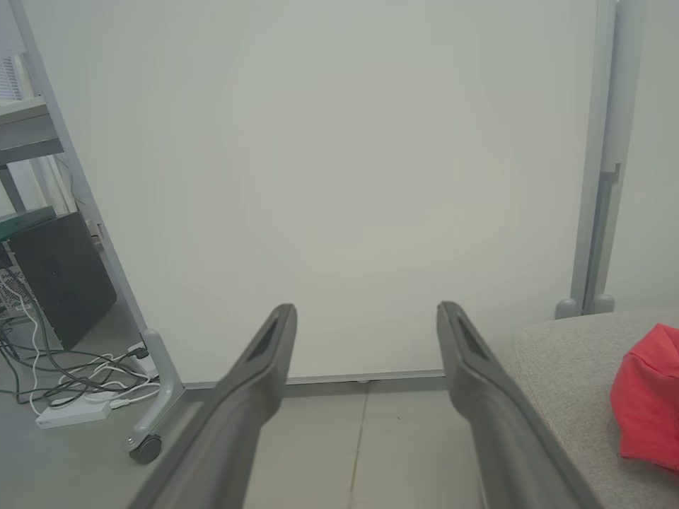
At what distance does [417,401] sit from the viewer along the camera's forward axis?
80.7cm

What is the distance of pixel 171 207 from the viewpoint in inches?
29.15

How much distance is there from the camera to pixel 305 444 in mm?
742

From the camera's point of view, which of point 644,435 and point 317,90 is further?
point 317,90

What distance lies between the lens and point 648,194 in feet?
1.99

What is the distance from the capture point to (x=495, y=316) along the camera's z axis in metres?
0.73

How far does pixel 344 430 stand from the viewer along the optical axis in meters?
0.76

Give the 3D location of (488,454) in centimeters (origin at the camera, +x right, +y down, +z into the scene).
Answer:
(2.9, 3.9, 6.3)

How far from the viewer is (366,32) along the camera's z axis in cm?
59.2

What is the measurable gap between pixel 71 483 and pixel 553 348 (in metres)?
1.00

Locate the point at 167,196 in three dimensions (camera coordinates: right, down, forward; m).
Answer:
(-0.344, -0.116, 0.733)

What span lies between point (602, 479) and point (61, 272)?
180.4 cm

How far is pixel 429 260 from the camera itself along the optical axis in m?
0.70

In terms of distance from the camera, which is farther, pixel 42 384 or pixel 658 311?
pixel 42 384

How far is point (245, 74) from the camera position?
640 mm

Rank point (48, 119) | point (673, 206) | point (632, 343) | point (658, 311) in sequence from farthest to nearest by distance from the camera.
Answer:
1. point (48, 119)
2. point (673, 206)
3. point (658, 311)
4. point (632, 343)

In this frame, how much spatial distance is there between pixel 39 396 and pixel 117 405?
0.33 m

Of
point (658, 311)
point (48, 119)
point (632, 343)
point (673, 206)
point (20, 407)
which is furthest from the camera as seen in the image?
point (20, 407)

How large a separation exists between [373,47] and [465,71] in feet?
0.52

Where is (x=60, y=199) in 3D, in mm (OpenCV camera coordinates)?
(-2048, -404, 2680)

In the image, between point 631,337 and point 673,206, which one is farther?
point 673,206

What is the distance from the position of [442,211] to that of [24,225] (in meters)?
1.52

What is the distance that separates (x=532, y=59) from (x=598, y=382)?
518 mm
